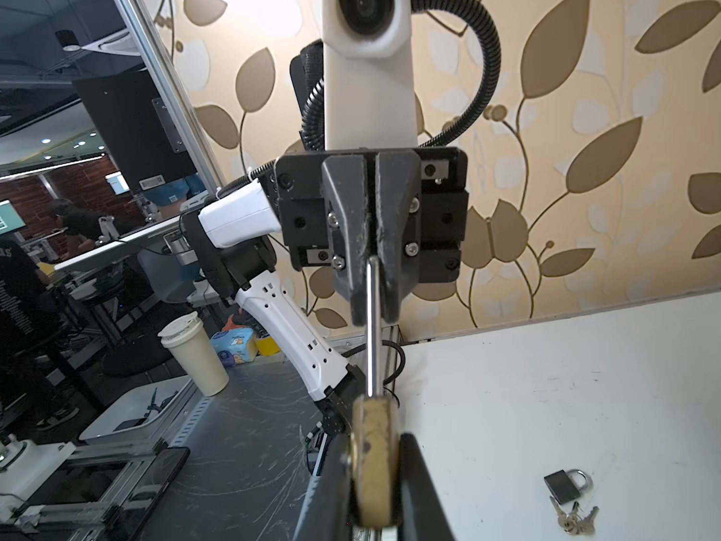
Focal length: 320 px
Question: how much further back is the spot at <286, 61> compared to the spot at <372, 433>
Use a full sentence.
Answer: Seen from the camera, the spot at <286, 61> lies further off than the spot at <372, 433> by about 534 millimeters.

Question: Quick sanity check: the spot at <617, 223> more than 390 millimeters out from the camera?
Answer: yes

Question: how far apart the spot at <617, 223> and the spot at <550, 102>
Use a full sentence.
Answer: The 3D distance between the spot at <617, 223> and the spot at <550, 102> comes to 276 millimeters.

